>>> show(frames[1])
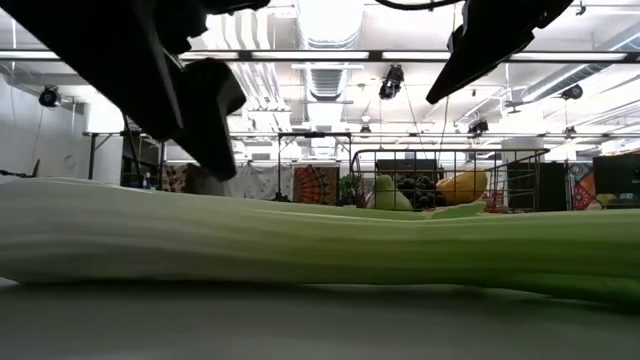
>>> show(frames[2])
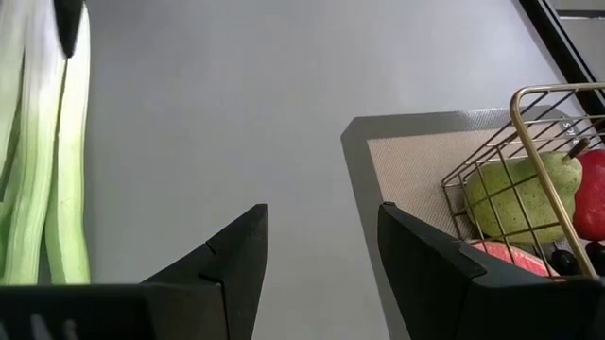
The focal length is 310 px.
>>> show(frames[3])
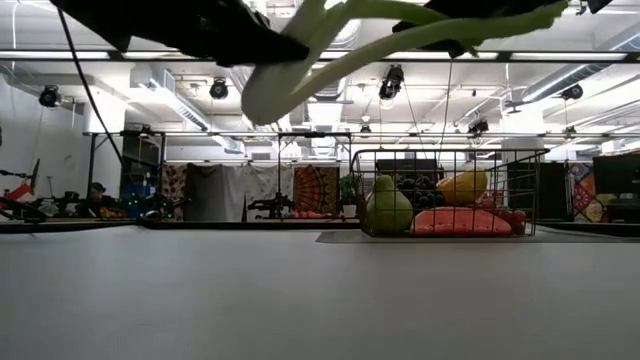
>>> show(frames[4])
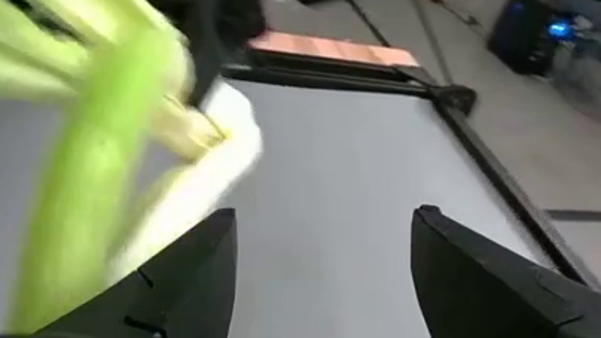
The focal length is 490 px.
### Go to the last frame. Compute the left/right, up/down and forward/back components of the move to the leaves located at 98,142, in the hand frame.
The move is 60 mm left, 14 mm up and 24 mm forward.

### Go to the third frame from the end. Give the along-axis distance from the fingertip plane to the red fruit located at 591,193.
132 mm from the fingertips.

